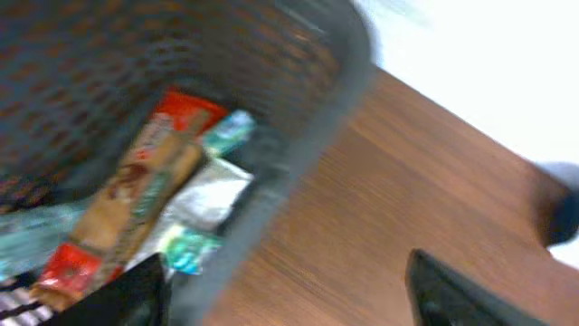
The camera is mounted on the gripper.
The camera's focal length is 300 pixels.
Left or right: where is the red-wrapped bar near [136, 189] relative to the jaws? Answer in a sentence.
For the red-wrapped bar near [136, 189], it's left.
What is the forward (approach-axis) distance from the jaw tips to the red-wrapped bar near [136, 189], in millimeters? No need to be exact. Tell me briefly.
About 251 millimetres.
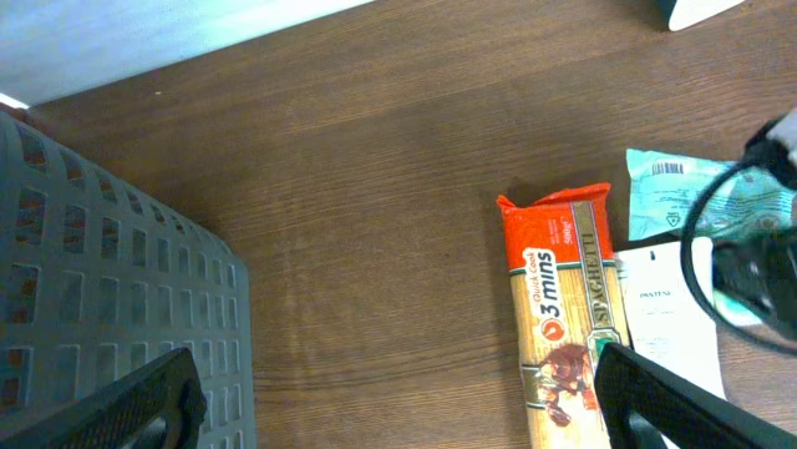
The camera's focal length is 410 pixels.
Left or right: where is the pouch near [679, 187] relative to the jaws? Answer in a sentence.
For the pouch near [679, 187], it's right.
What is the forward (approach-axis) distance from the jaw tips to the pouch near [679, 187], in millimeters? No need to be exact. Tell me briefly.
About 235 millimetres.
